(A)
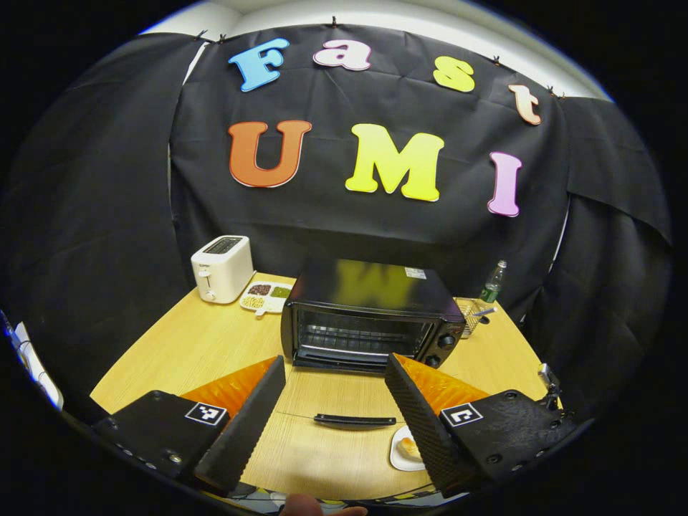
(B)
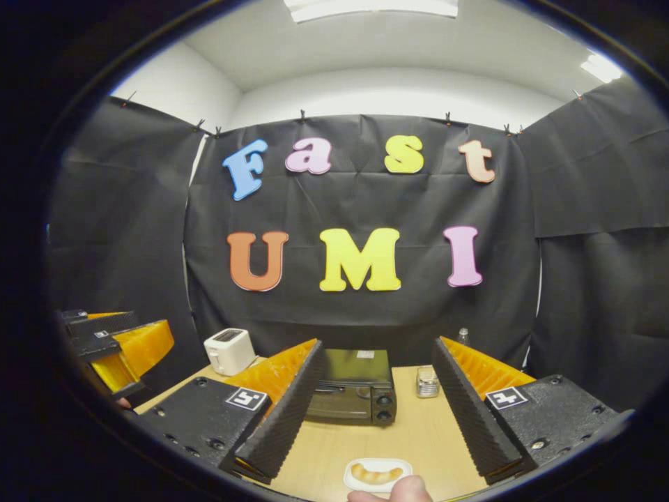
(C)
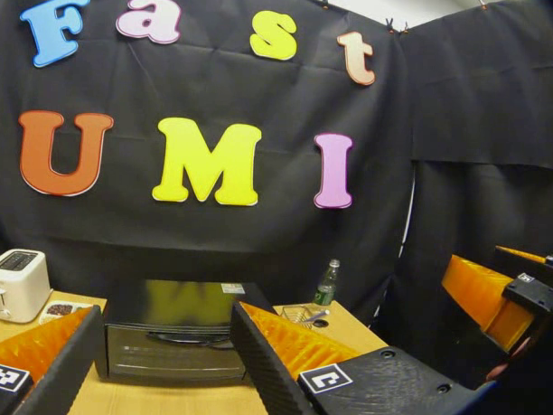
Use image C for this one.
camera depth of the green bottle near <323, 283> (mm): 847
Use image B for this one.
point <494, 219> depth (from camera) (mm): 908
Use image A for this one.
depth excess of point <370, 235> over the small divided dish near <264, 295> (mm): 169
